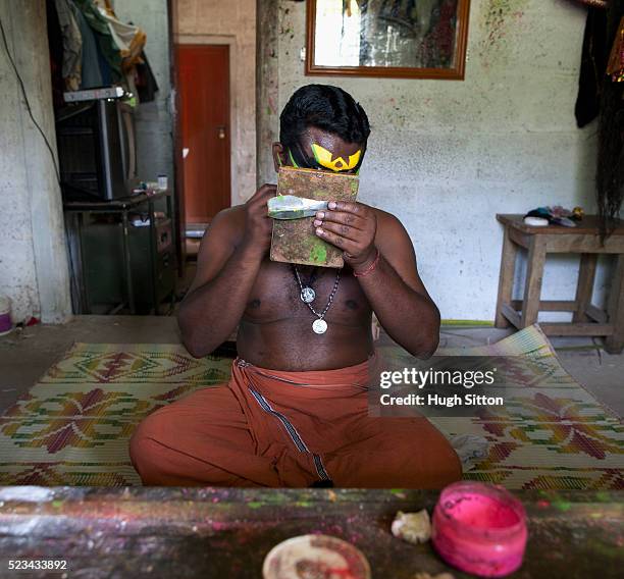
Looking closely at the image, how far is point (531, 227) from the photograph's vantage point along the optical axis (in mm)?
3451

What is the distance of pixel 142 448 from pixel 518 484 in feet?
4.19

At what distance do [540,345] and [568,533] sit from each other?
2427 mm

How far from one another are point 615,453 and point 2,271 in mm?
3523

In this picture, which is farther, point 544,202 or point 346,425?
point 544,202

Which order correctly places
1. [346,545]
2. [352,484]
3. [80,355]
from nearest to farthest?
[346,545], [352,484], [80,355]

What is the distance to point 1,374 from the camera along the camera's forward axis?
3092 mm

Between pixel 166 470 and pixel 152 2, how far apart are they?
17.0 feet

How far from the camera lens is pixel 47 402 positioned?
2660 millimetres

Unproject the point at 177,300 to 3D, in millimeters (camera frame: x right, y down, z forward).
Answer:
(-1127, 90, 5109)

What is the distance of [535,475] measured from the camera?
2143 millimetres

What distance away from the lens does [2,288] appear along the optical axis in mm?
3836

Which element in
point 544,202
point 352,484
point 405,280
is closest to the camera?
point 352,484

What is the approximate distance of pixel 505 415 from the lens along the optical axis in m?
2.63

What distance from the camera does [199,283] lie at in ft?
6.17

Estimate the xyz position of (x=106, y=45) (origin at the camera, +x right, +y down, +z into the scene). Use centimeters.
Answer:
(-147, -175, 435)

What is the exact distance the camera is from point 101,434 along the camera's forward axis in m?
2.39

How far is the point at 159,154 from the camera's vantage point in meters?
6.04

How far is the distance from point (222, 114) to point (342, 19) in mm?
4566

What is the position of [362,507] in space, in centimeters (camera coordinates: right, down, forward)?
(9, 39, 108)

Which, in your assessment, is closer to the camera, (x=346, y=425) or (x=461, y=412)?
(x=346, y=425)

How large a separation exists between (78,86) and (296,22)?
64.0 inches

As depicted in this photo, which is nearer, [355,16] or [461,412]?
[461,412]
